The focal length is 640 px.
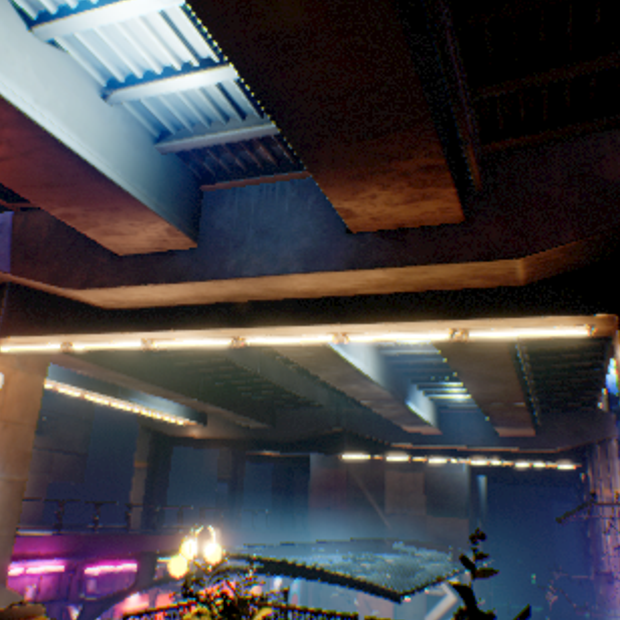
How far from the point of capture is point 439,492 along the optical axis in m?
51.4

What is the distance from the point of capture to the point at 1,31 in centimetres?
824

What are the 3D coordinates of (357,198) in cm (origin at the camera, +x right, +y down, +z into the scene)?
(77, -197, 1103)

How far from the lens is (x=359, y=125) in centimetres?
883

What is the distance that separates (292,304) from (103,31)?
6.82 meters

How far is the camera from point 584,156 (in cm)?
1125

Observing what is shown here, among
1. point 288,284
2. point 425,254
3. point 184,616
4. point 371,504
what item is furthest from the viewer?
point 371,504

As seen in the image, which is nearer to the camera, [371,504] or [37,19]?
[37,19]

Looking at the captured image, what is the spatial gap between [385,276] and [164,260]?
15.5 feet

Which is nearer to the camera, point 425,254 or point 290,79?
point 290,79

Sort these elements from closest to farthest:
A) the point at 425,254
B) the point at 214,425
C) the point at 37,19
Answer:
the point at 37,19 → the point at 425,254 → the point at 214,425

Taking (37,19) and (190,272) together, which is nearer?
(37,19)

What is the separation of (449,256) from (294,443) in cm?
3681

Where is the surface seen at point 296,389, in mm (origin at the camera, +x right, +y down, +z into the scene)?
(-1015, 4665, 40629)

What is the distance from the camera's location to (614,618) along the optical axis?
37433mm

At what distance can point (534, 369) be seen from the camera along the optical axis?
30.8 meters

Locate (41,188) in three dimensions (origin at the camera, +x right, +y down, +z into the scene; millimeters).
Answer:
(-4877, -2223, 11049)

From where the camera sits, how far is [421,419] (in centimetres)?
3787

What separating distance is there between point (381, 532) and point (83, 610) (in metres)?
30.5

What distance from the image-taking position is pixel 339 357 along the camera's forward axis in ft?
76.6

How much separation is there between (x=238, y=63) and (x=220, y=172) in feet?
19.9

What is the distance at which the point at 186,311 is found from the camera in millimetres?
14749

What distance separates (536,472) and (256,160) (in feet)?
158
